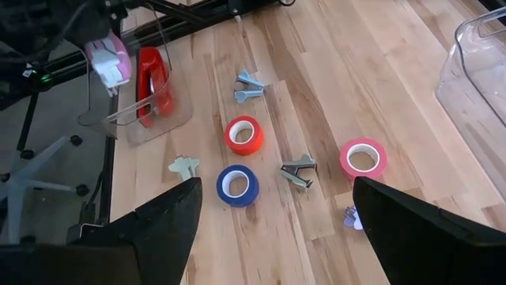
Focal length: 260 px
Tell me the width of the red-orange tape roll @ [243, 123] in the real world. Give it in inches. 2.4 inches
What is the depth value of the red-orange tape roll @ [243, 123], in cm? Around 43.5 centimetres.
